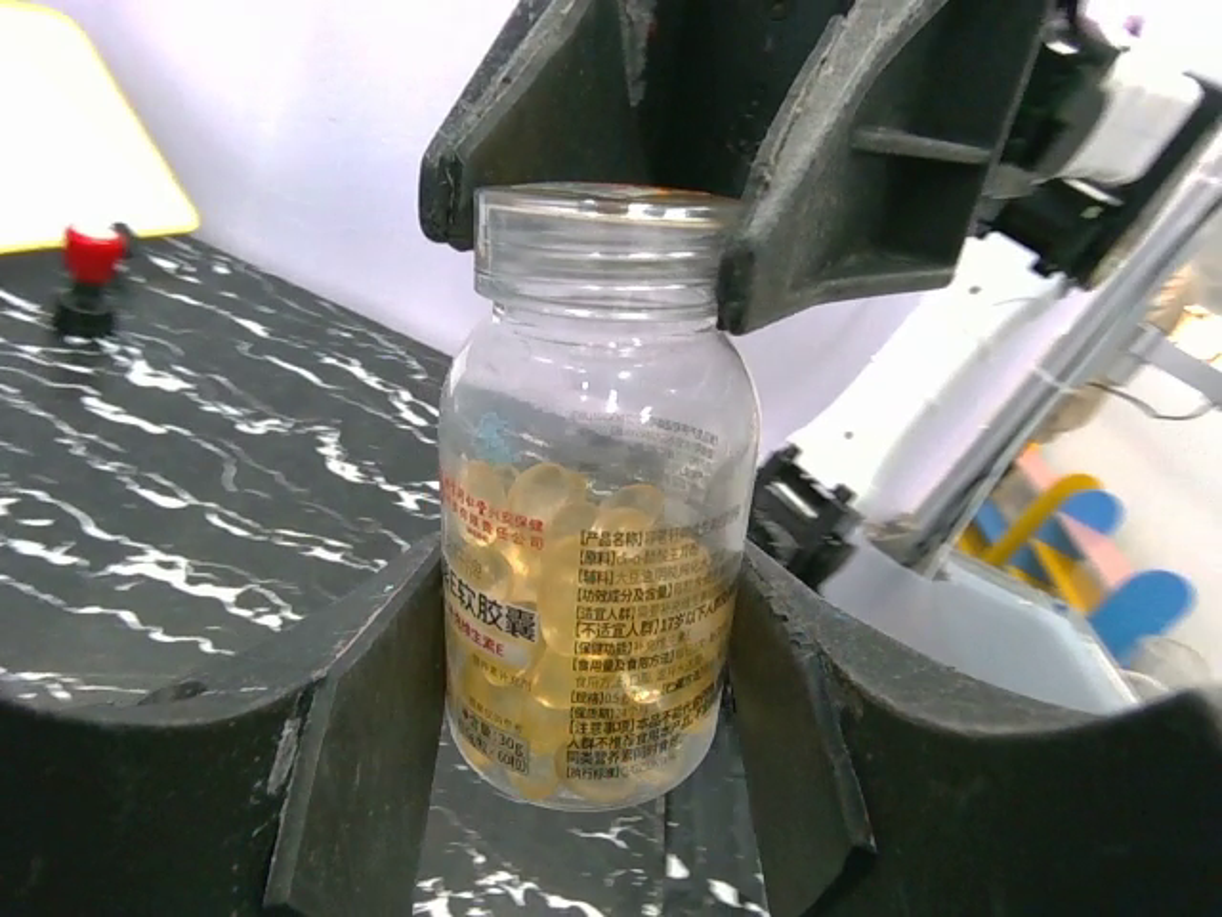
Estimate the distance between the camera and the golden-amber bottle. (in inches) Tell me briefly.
4.0 in.
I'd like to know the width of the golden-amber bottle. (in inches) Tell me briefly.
Best guess: 1.8 in.
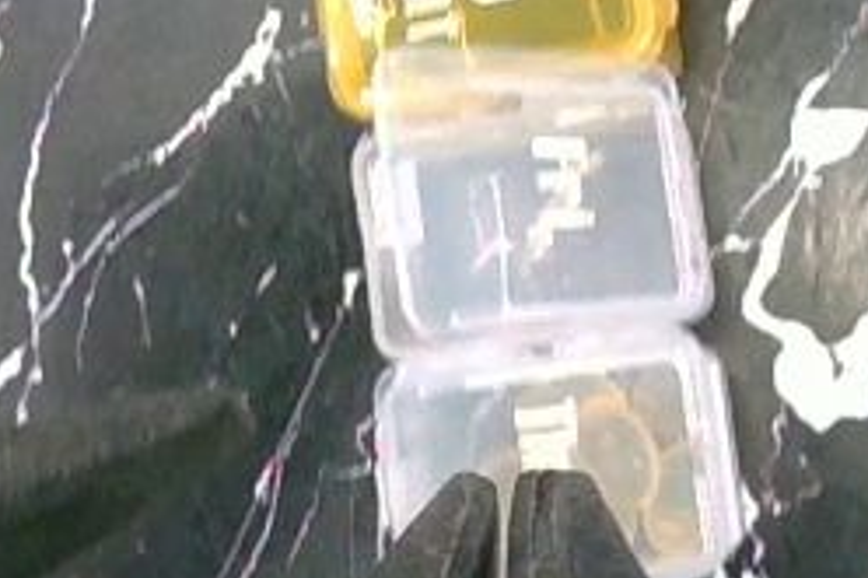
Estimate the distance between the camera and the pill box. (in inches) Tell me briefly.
6.1 in.
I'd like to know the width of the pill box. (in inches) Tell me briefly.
Best guess: 1.5 in.
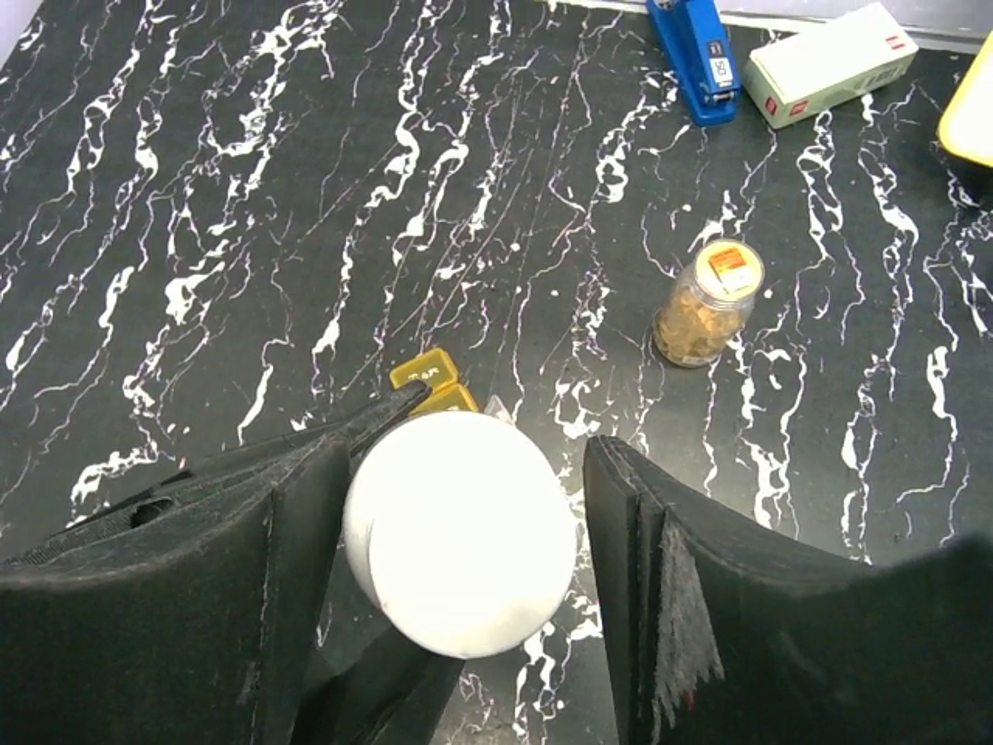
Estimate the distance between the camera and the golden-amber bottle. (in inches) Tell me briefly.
13.8 in.
